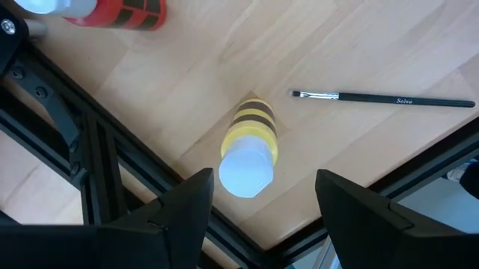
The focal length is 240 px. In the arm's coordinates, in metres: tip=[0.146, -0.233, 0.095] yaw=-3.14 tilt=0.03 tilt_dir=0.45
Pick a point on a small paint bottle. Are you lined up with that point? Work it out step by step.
Small paint bottle: pixel (250, 142)
Spot straight below the gripper: (263, 170)
Offset right in the picture ~ -0.007 m
Offset up in the picture ~ 0.009 m
Picture right, in the arm's axes = (cos(yaw), sin(yaw)) = (cos(-3.14), sin(-3.14)) = (-1.000, -0.002)
Picture up, in the arm's axes = (-sin(yaw), cos(yaw)) = (0.002, -1.000)
Move = offset right * picture right + offset up * picture up = -0.007 * (-1.000, -0.002) + 0.009 * (0.002, -1.000) = (0.007, -0.009) m
Goal = tip + move = (0.146, -0.233) + (0.007, -0.009) = (0.153, -0.242) m
Distance to move = sqrt(0.007**2 + (-0.009)**2) = 0.011 m
Lined up (within 0.02 m)? 0.011 < 0.02, so yes
